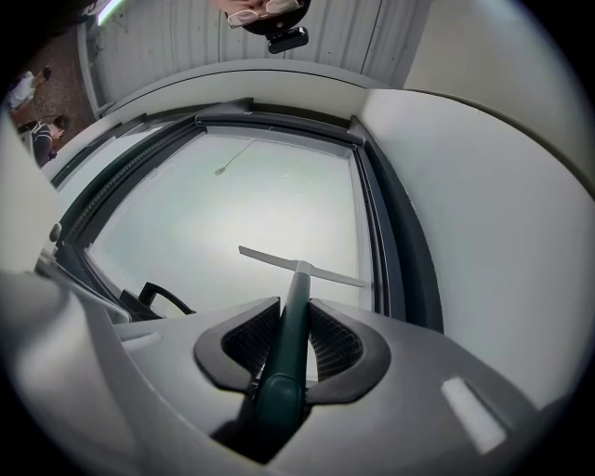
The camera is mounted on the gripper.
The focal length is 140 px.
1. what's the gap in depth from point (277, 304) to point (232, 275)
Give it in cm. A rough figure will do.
14 centimetres
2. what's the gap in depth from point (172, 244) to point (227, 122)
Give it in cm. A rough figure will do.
25 centimetres
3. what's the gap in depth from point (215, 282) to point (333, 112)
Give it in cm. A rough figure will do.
70 centimetres
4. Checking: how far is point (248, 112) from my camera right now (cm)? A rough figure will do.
92 centimetres
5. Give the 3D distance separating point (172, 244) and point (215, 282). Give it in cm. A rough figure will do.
14 centimetres
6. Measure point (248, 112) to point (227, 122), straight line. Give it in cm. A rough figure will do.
67 centimetres
